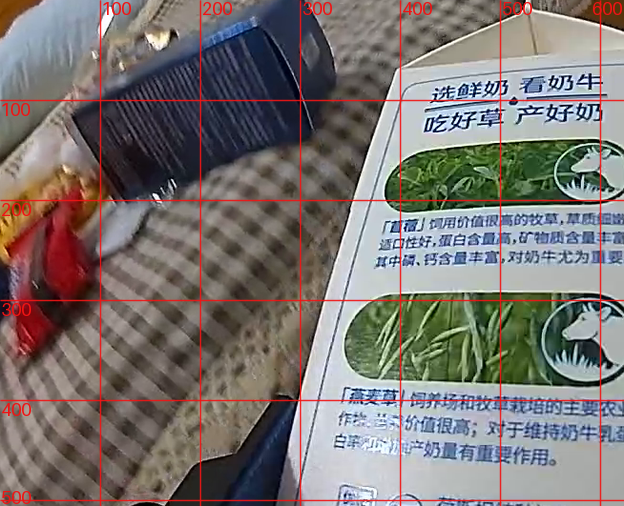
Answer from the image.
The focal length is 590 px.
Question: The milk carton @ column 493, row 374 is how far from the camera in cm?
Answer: 11.6

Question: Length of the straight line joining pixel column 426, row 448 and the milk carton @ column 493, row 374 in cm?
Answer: 2.1

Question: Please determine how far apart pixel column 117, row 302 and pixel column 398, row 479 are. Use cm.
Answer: 21.2

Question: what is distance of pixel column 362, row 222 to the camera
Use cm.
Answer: 15.5

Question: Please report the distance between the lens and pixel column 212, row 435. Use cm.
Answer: 24.7

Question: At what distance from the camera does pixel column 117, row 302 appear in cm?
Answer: 28.9

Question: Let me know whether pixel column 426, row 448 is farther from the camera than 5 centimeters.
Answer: Yep.

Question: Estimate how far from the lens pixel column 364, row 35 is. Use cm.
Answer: 37.1

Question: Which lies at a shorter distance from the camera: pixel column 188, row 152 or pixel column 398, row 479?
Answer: pixel column 398, row 479

